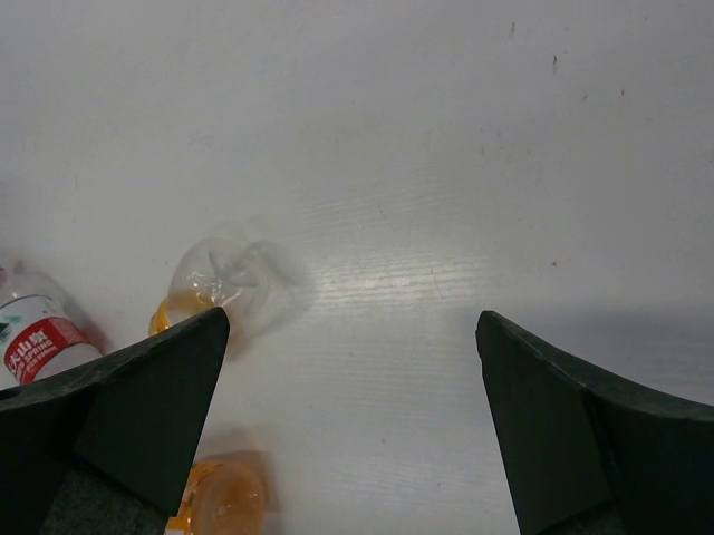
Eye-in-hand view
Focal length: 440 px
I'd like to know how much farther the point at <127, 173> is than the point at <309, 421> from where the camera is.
Roughly 9 cm.
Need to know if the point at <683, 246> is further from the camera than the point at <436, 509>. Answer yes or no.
No.
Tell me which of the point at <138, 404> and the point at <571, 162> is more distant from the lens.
The point at <571, 162>.
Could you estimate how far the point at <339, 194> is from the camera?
Roughly 31 cm.
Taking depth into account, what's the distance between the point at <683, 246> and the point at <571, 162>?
Roughly 7 cm.
